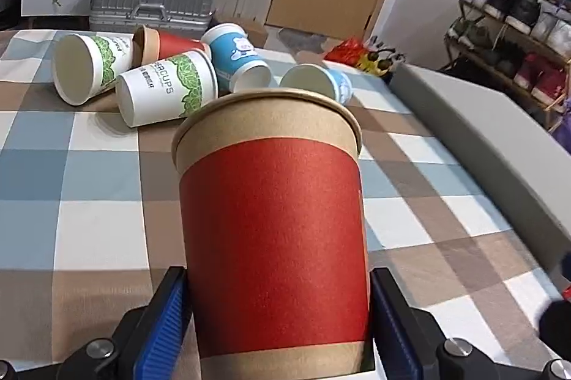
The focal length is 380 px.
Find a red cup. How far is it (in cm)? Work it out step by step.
Pixel: (266, 163)
Edges: (184, 244), (364, 226)
Apparent size = sqrt((364 - 184)^2 + (244 - 226)^2) = 181 px
Actual size: about 5.5 cm
Distance = focal length * actual size / apparent size = 380 * 5.5 / 181 = 11.5 cm
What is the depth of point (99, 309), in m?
0.20
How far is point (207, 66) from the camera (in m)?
0.34
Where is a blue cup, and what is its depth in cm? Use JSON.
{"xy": [239, 66], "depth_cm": 40.6}
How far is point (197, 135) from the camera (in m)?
0.12
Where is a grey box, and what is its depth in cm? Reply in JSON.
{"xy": [178, 5], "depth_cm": 127.7}
